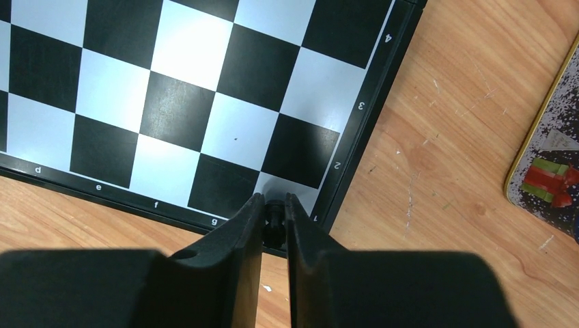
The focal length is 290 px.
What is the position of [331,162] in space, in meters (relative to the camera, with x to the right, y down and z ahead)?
(0.023, 0.000, 0.149)

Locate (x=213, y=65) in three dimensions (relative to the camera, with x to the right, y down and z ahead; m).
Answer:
(-0.034, -0.045, 0.135)

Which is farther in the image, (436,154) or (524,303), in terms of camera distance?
(524,303)

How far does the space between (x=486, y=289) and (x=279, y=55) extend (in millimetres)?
122

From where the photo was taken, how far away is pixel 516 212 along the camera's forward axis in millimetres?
175

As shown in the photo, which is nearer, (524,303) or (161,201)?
(161,201)

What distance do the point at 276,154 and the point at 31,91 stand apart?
0.122 metres

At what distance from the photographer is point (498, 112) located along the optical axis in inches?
6.18

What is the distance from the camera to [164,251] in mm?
185

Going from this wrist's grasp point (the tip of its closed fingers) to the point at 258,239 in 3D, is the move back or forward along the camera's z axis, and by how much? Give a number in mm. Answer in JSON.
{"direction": "back", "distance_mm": 38}

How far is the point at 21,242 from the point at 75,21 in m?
0.146

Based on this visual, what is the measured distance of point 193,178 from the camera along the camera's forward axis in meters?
0.152

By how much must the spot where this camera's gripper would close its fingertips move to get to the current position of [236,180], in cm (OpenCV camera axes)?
(-2.0, -1.0, 0.3)

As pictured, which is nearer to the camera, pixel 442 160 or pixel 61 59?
pixel 61 59

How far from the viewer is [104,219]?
0.179 meters

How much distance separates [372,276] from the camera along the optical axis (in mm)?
32

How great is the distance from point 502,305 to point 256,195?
116 millimetres

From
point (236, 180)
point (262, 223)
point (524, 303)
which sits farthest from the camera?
point (524, 303)

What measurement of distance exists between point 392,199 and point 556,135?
0.084 m

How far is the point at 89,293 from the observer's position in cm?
3.1

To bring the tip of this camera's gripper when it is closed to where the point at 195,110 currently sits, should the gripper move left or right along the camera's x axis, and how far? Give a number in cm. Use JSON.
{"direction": "left", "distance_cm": 3.8}

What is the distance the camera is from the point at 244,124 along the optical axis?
0.470 feet

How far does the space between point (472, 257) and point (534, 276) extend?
217 mm

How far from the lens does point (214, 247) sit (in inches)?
3.19

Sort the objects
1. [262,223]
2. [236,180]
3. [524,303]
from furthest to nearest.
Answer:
[524,303]
[236,180]
[262,223]

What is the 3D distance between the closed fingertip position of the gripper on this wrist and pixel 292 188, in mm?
11

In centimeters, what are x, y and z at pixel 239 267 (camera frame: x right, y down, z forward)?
(-1.1, 2.5, 6.9)
